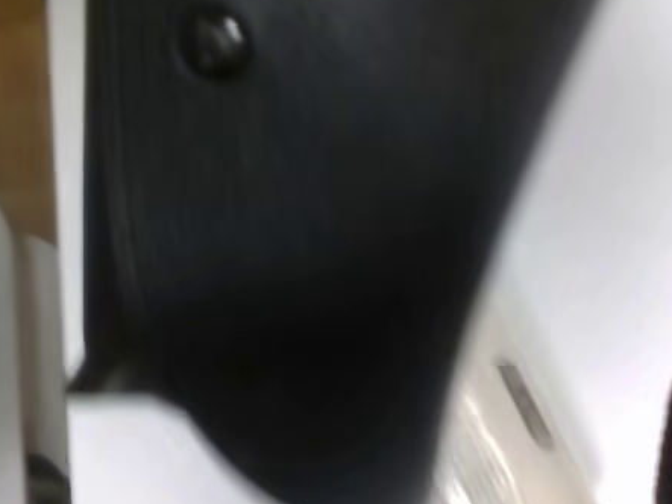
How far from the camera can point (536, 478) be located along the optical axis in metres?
0.375

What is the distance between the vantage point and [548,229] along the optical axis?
0.397m

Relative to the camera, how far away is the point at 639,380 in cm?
38.3

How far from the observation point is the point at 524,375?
15.15 inches

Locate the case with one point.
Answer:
[311,213]

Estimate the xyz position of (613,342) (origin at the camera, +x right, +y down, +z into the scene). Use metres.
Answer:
(0.116, 0.038, 0.386)

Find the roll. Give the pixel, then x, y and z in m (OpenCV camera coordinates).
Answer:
(518, 480), at (0.074, 0.092, 0.374)

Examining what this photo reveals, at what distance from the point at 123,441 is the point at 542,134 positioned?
0.219 metres

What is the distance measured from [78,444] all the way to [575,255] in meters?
0.222

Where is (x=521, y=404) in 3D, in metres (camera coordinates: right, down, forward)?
(0.076, 0.063, 0.382)

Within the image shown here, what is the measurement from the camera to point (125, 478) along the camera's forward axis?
383 millimetres

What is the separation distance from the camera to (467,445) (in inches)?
14.90

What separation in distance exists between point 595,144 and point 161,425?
220mm

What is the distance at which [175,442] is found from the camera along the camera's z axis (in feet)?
1.265

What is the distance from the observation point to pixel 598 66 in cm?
41.1

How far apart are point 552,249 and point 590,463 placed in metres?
0.090
